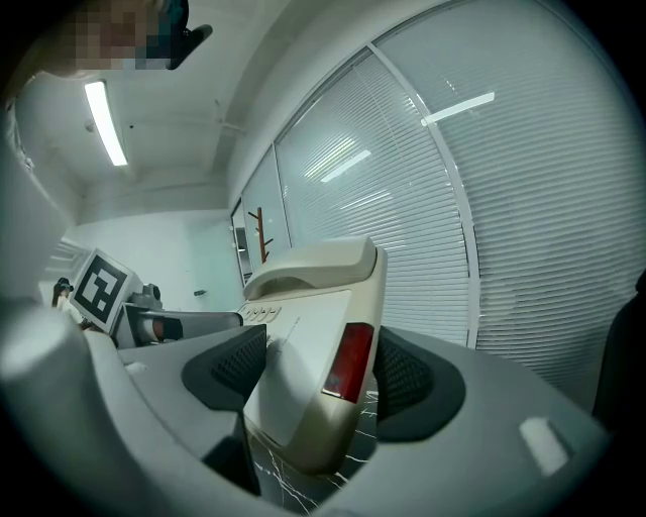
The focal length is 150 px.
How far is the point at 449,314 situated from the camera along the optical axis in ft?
1.614

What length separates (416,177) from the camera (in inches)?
20.57

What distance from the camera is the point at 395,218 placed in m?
0.620

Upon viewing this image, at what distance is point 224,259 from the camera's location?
2.592 metres

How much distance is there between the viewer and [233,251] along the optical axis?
2712 mm

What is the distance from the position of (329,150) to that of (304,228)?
53.6 cm

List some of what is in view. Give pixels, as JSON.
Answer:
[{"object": "telephone", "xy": [303, 353]}]

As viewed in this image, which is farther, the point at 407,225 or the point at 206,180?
the point at 206,180

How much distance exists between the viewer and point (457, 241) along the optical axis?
0.455 metres

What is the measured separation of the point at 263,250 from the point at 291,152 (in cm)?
81.3

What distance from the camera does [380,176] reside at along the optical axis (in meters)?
0.632

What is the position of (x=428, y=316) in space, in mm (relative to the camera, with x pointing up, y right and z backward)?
(-265, 460, -557)

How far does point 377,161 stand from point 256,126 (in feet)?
5.711

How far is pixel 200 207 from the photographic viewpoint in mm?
2382

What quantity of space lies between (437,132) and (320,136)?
692 mm

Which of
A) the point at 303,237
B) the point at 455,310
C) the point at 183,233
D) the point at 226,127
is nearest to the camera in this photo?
the point at 455,310

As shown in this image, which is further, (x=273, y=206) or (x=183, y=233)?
(x=183, y=233)

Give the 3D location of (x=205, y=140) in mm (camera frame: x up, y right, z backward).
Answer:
(1893, -1928, -1774)
